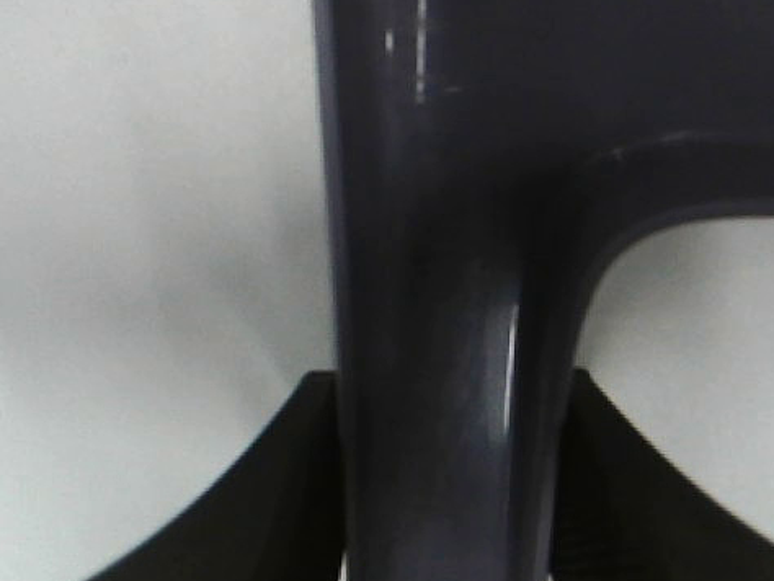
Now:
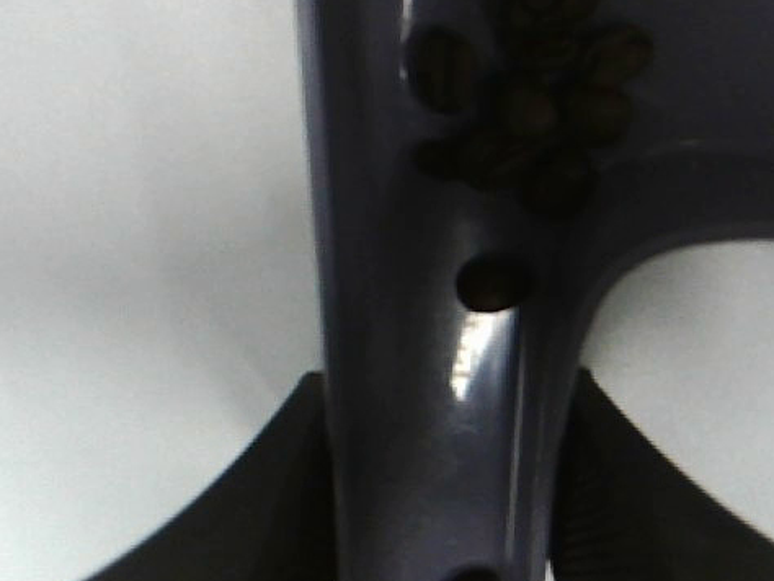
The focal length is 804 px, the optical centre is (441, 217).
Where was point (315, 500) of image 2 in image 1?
on the gripper
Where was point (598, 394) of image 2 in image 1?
on the gripper
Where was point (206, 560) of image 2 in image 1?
on the gripper
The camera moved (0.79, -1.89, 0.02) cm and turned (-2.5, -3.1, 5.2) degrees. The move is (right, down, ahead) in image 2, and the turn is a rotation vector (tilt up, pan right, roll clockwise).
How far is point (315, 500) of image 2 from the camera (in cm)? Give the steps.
In image 1: it moves with the camera, so can't triangulate
Depth by eye ~ 9.5 cm
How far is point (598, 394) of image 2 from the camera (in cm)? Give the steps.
In image 1: it moves with the camera, so can't triangulate
Depth by eye ~ 10.7 cm
